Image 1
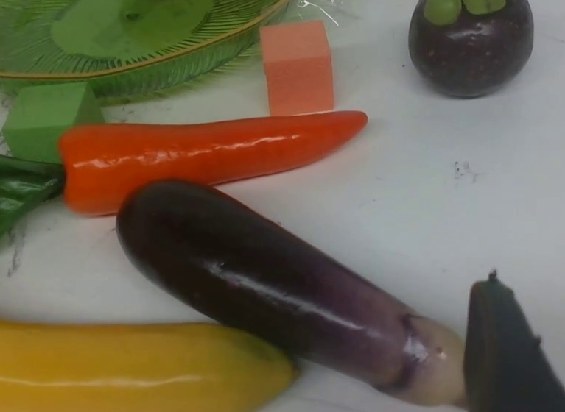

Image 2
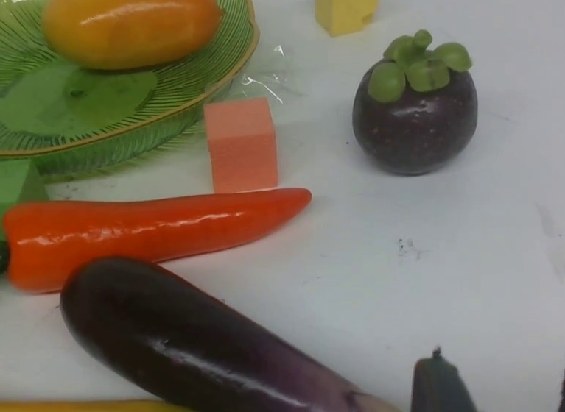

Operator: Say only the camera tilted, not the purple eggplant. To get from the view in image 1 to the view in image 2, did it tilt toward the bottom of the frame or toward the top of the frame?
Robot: toward the top of the frame
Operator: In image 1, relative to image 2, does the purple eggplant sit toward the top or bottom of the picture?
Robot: top
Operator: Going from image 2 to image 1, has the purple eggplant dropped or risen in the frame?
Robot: risen
